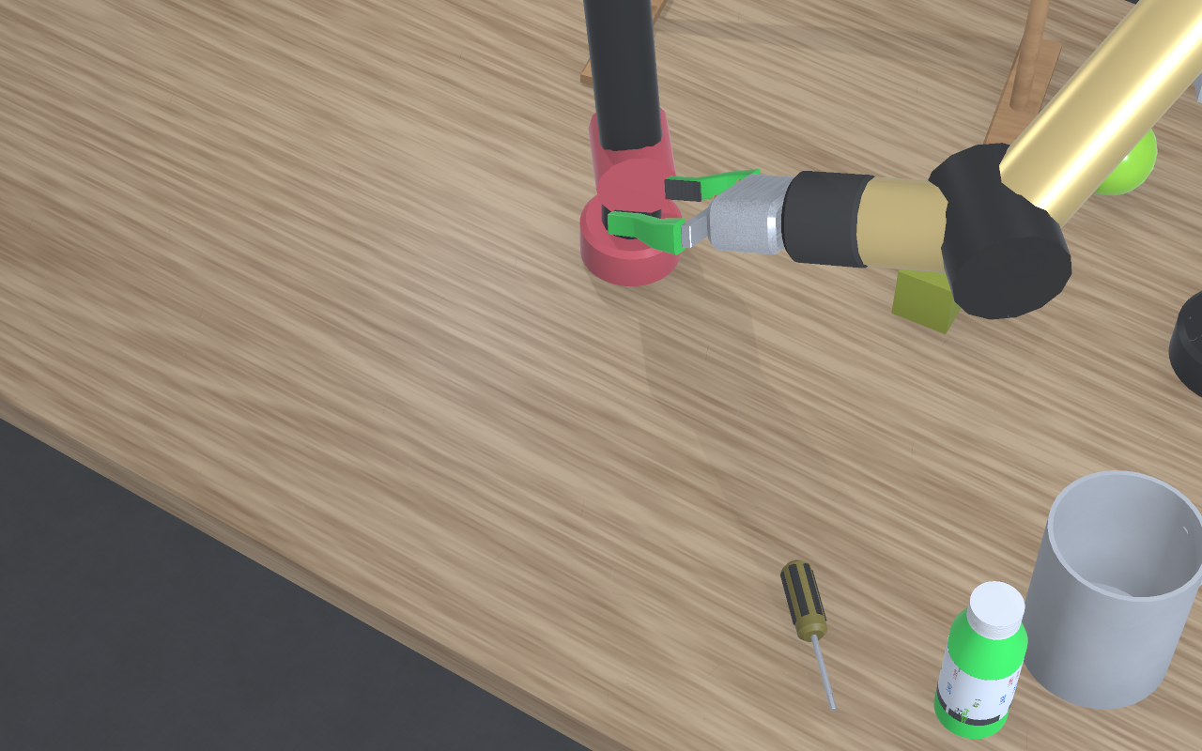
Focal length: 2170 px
How far is the bottle at (982,662) from me, looking through this camera, in metres?
Close to 1.20 metres.
I'm wondering how far the screwdriver at (807,612) is from the bottle at (982,662). Answer in metres.
Looks like 0.13 metres.
In this picture, how far from the camera is point (1077,84), in metres?
Close to 1.14 metres.
For this image, determine the depth of the screwdriver at (807,612). Answer in metres.
1.29 metres, roughly.
How far from the camera would you say point (1071,506) is, in metres?
About 1.25 metres.
From the camera, how far is point (593,155), in metres?
It's roughly 1.43 metres from the lens.
Can you measure point (663,211) to point (608,112), in metres?
~0.12 metres
